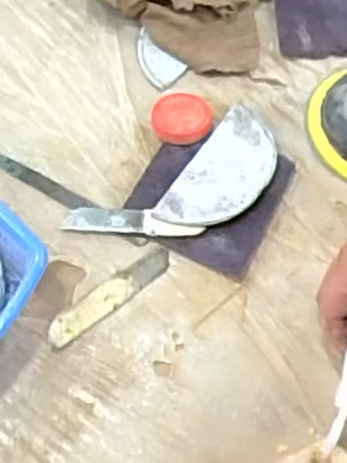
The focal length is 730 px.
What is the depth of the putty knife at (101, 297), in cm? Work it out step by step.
Edge pixels: (48, 343), (167, 251)
Physical size across the line of sight ~ 10.5 cm
Apparent size = sqrt((167 - 48)**2 + (343 - 251)**2) = 150 px
Depth = focal length * physical size / apparent size = 730 * 10.5 / 150 = 51.1 cm
